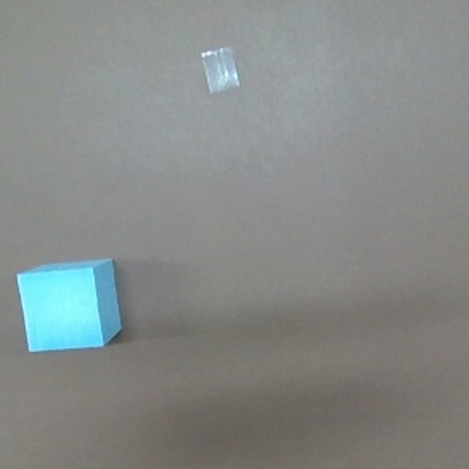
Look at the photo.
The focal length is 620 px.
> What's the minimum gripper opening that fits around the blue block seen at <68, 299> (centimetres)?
7.2 cm
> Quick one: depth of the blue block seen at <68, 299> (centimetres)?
47.5 cm
